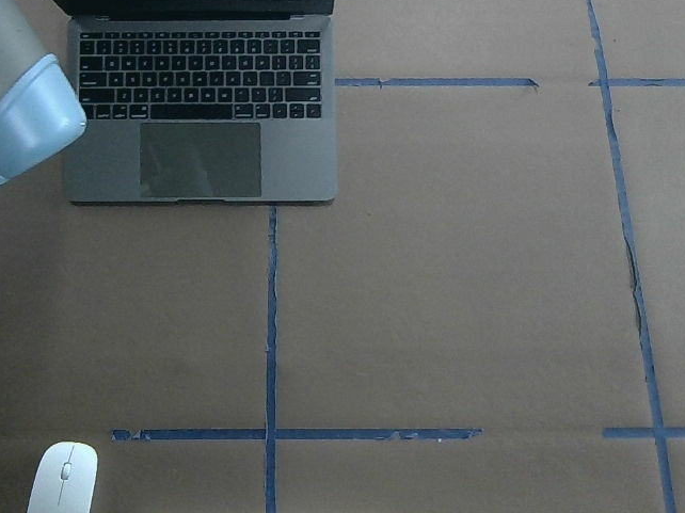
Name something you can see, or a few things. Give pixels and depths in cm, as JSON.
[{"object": "white computer mouse", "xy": [61, 503], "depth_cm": 70.6}]
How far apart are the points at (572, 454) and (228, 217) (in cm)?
43.4
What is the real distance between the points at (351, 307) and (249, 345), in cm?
11.6
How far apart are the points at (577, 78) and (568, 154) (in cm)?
10.3
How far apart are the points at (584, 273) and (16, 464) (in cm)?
62.6
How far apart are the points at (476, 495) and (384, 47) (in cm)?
51.0
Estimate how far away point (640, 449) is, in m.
0.756
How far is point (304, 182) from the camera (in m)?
0.843
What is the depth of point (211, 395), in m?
0.768
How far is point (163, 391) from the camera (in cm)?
76.9
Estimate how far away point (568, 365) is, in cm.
78.4
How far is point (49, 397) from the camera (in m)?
0.767
